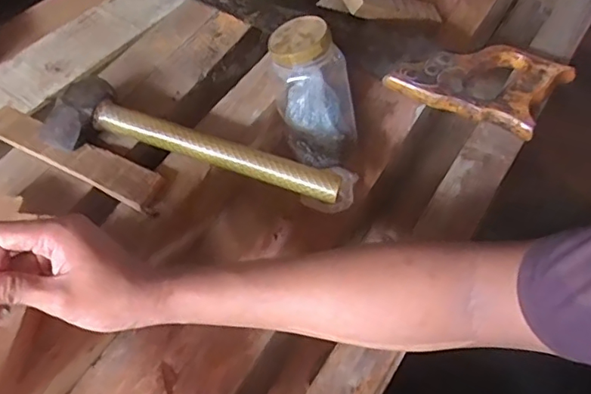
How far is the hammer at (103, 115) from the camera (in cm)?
53.8
